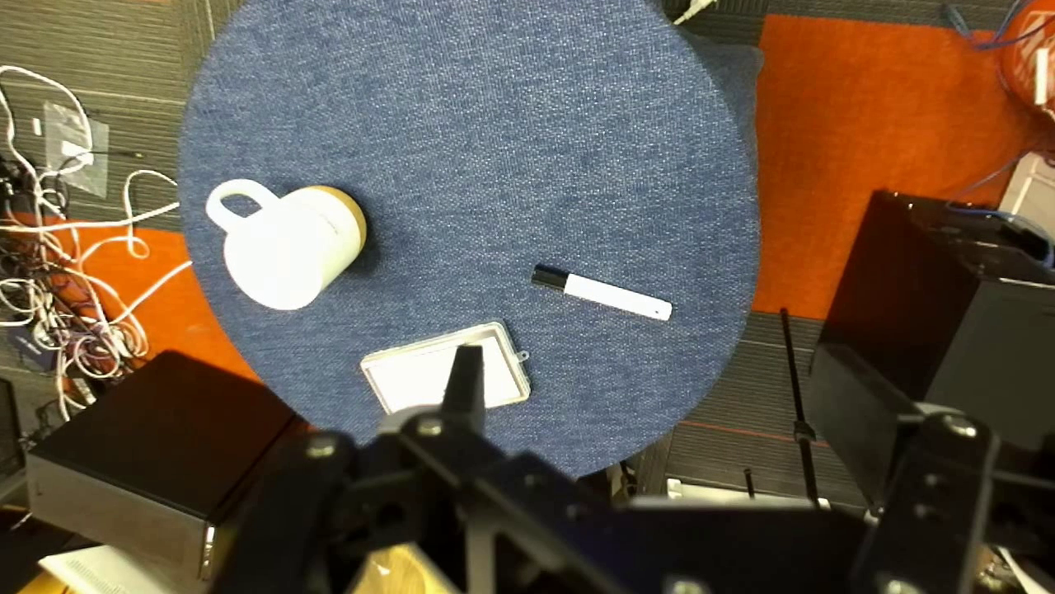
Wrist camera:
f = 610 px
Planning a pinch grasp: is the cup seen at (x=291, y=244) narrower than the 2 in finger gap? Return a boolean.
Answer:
false
